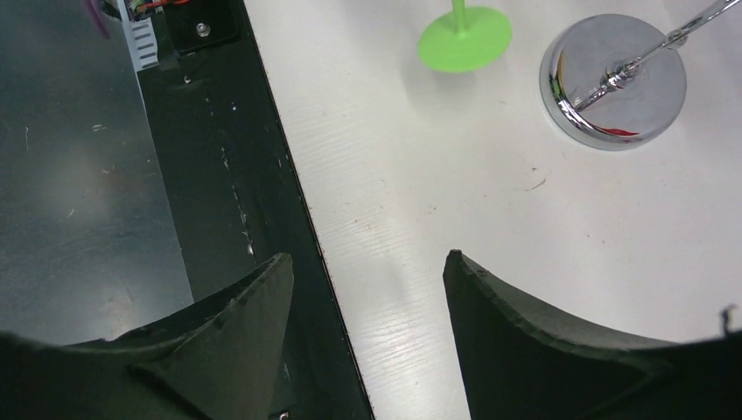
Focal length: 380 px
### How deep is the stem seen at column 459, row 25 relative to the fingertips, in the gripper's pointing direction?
Approximately 9.0 in

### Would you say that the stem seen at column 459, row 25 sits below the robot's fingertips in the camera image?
No

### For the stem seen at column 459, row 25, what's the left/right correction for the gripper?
Right 2.9 in

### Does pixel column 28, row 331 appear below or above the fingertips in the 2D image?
Below

